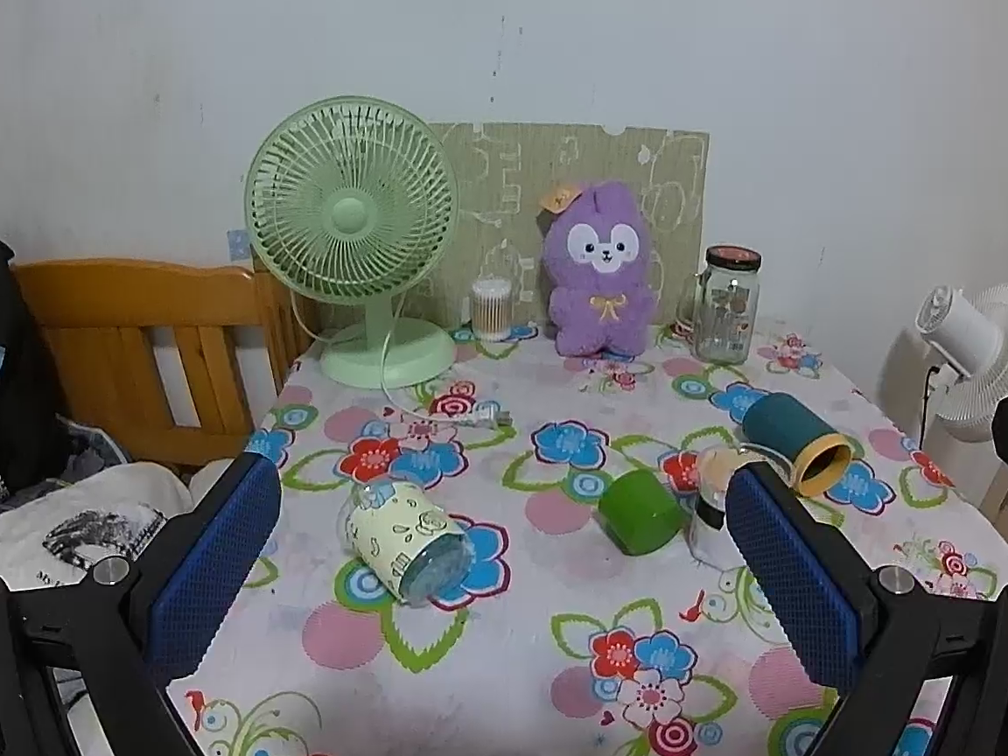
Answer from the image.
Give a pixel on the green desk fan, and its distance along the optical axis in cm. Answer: [358, 238], 50.3 centimeters
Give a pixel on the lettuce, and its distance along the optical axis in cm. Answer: I can't tell, because I don't see any lettuce.
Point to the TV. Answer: I can't tell, because I don't see any TV.
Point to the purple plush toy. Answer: [599, 278]
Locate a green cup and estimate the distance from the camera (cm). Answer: [638, 513], 35.5 centimeters
